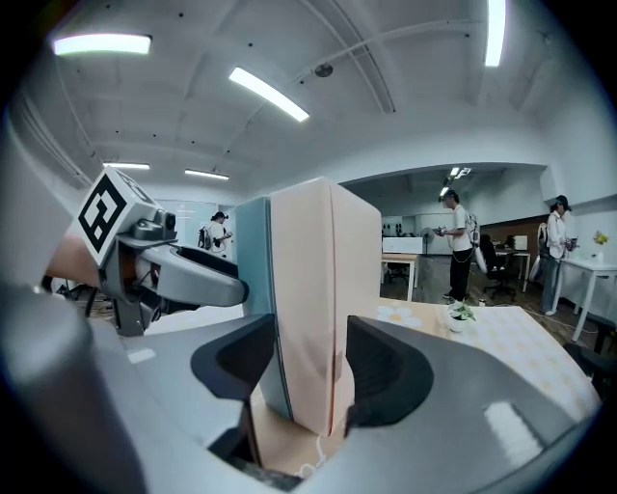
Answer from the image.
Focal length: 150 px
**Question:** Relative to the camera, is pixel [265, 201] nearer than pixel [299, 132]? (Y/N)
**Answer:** Y

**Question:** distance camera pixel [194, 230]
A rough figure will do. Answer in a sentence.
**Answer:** Pixel [194, 230] has a depth from the camera of 3.9 m.

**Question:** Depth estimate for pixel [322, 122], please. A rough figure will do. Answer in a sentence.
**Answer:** The camera is separated from pixel [322, 122] by 2.6 m.

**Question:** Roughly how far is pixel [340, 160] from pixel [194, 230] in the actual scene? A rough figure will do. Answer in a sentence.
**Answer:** The estimated distance from pixel [194, 230] to pixel [340, 160] is 4.7 m.

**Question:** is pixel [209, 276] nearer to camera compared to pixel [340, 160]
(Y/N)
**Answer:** Y

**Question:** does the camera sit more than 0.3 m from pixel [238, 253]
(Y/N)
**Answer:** N

